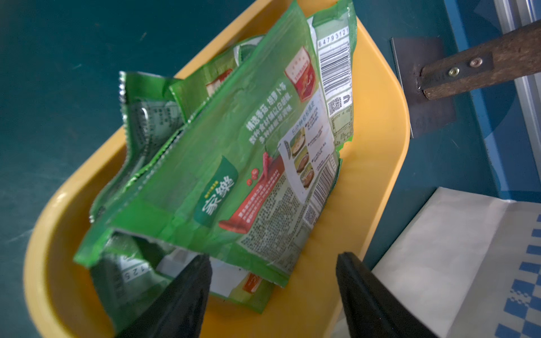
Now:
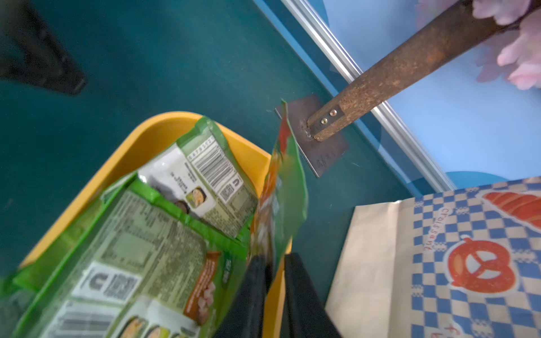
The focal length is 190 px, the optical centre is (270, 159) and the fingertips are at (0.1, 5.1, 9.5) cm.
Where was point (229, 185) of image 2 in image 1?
[339, 98]
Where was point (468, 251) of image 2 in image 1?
out of view
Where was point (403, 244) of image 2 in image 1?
[505, 245]
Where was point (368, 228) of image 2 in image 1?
[453, 213]
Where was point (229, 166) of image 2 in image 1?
[348, 75]
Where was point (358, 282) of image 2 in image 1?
[426, 257]
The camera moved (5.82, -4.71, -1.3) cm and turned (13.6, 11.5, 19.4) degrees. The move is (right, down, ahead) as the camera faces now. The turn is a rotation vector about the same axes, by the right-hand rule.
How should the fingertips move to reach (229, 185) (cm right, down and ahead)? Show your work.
Same point in image 1: (339, 98)
Lens distortion: small
With the camera's turn undone = (339, 98) rotated by (-13.6, -11.5, -19.4) degrees = (282, 135)
Disparity in x = 282 - 229 = 53 px
Pixels from centre = 282 - 270 = 12 px
Depth = (focal length * move right - pixels from centre * move ahead) / disparity = (190 * 5.82 - 12 * (-1.3)) / 53 = (1105.8 - (-15.6)) / 53 = 1121.4 / 53 = 21.2 cm
Right of the camera ≈ -4.6 cm
Down from the camera ≈ 2.7 cm
Offset = (right, down, depth) - fingertips = (-4.6, 2.7, 21.2) - (0.1, 5.1, 9.5) = (-4.7, -2.4, 11.7) cm
If I closed now, would that point be between the fingertips? no
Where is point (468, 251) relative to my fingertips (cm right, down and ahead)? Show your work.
Same point in image 1: out of view, so can't triangulate
Estimated depth ≈ 18.5 cm
Right of the camera ≈ 19.4 cm
Down from the camera ≈ 8.4 cm
Offset = (right, down, depth) - fingertips = (19.4, 8.4, 18.5) - (0.1, 5.1, 9.5) = (19.3, 3.3, 9.0) cm
If I closed now, would that point be between the fingertips? no
